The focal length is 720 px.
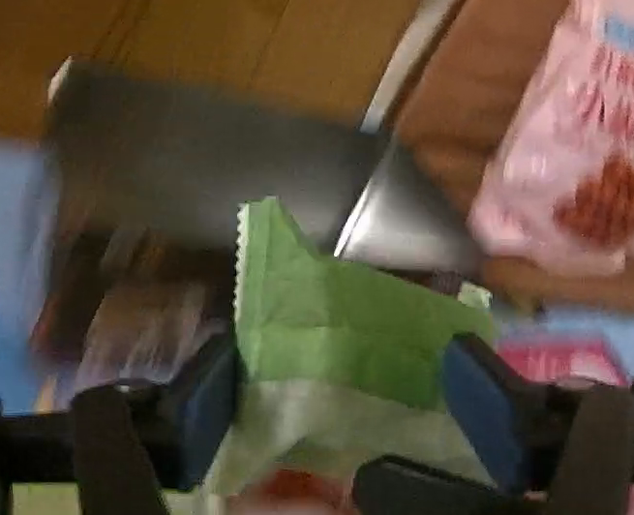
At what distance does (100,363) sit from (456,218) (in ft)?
0.606

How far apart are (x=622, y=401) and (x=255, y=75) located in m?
0.421

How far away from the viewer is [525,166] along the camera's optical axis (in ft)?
1.608

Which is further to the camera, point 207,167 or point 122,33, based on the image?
point 122,33

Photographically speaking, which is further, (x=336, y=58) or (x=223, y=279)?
(x=336, y=58)

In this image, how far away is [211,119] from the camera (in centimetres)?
34.3

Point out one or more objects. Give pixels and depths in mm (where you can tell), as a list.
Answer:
- green snack packet [338, 321]
- brown cushion [484, 59]: 504 mm

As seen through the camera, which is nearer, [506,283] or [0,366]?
[0,366]

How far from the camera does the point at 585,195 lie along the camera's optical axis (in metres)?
0.495

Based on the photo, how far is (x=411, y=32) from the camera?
0.484 metres

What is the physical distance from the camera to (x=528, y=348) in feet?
1.422

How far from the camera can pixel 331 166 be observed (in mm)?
381

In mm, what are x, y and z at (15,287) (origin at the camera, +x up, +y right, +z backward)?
(-16, -138, -310)

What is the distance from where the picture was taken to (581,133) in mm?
464

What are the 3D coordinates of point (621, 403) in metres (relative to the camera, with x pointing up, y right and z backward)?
(-0.021, 0.041, -0.090)

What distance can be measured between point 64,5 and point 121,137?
15.7 cm

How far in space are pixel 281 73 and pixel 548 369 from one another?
0.264 metres

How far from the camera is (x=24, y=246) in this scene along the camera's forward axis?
1.090 feet
